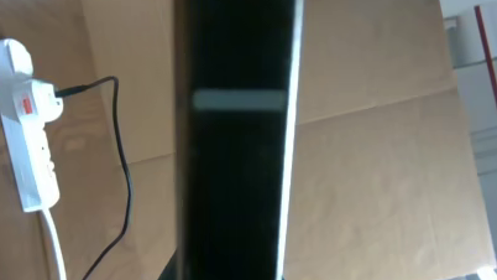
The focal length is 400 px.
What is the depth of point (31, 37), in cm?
60.3
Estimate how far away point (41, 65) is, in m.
0.617
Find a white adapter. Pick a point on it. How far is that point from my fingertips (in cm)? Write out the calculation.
Where the fingertips would meet: pixel (219, 263), depth ≈ 9.5 cm
White adapter: pixel (29, 103), depth ≈ 45.5 cm
Forward = object depth − fingertip depth = 45.5 − 9.5 = 36.0 cm
Right of the fingertips ≈ -22.0 cm
Down from the fingertips ≈ -5.3 cm
Total distance = √(forward² + right² + down²) = √(36.0² + (-22.0)² + (-5.3)²) = 42.5 cm
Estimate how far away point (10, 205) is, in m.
0.449
